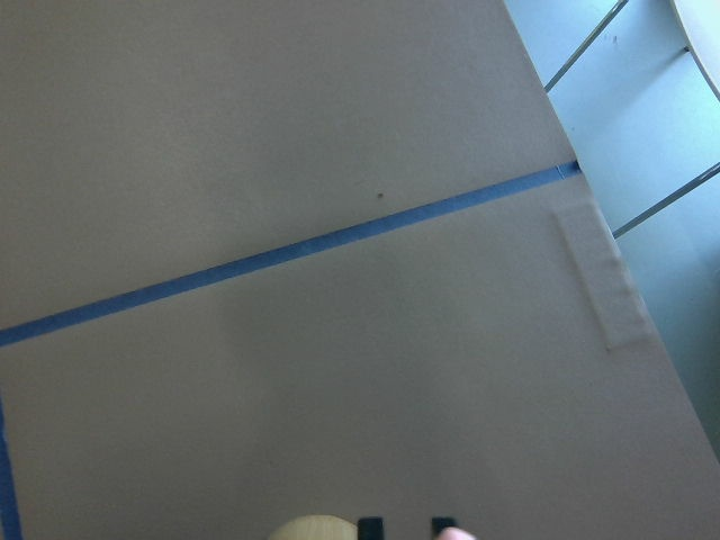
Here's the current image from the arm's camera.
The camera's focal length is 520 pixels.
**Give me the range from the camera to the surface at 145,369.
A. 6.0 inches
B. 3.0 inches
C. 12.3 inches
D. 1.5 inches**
C

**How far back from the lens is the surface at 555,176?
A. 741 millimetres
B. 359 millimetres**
B

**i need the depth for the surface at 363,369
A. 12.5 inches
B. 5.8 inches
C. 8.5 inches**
A

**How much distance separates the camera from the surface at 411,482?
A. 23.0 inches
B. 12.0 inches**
B

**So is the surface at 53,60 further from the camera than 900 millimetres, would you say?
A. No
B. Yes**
A

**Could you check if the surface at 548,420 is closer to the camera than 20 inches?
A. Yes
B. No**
A

